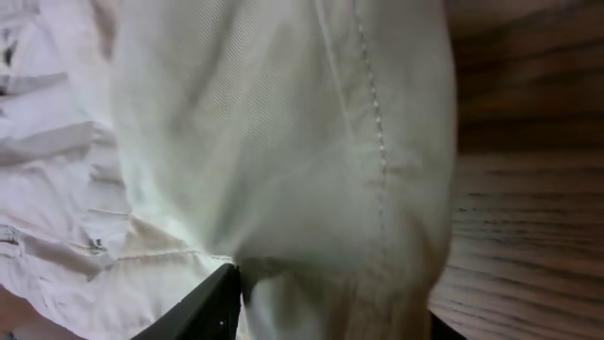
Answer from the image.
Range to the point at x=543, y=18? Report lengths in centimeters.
8.7cm
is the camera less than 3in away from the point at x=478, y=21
No
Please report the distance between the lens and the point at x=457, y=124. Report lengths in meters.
0.108m
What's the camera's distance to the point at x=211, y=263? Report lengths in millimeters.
157mm
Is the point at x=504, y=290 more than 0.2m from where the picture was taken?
No
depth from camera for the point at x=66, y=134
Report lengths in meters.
0.178m
